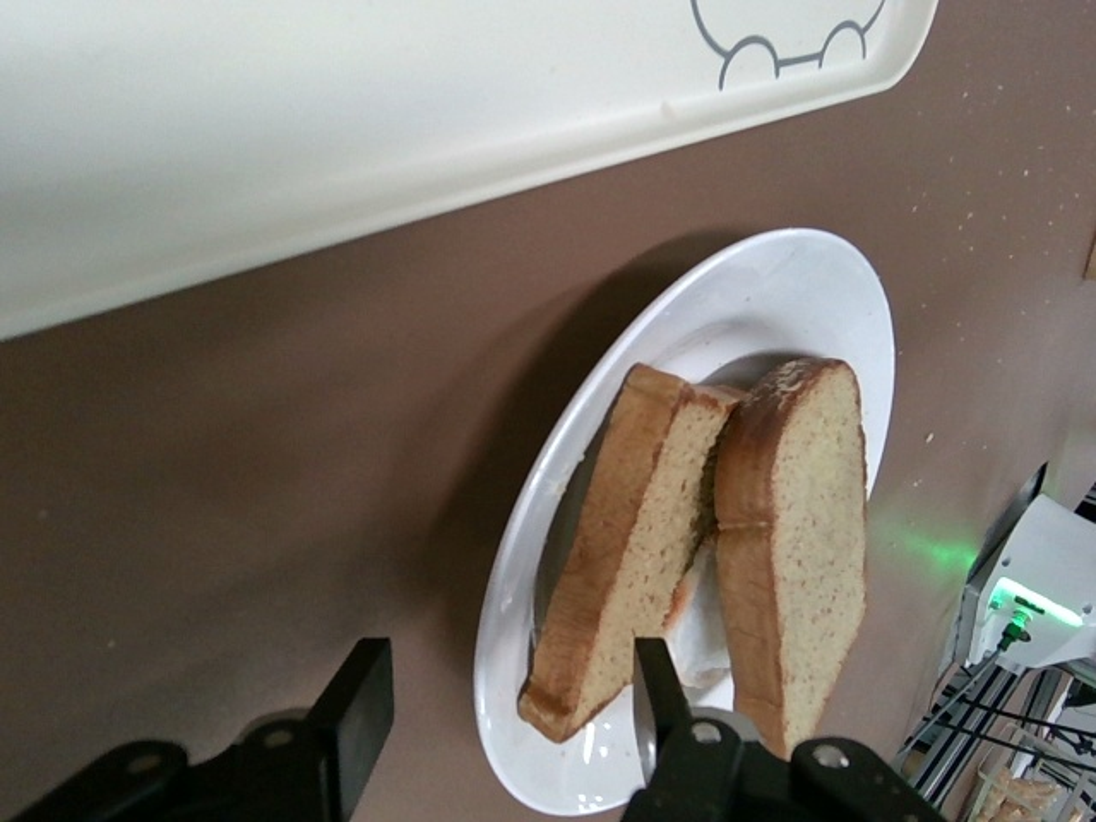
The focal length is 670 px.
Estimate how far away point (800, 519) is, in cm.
21.9
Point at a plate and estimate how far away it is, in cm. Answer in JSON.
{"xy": [781, 295], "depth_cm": 22.2}
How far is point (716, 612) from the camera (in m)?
0.240
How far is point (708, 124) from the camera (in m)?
0.198
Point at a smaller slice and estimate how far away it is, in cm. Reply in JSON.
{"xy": [644, 521], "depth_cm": 18.2}
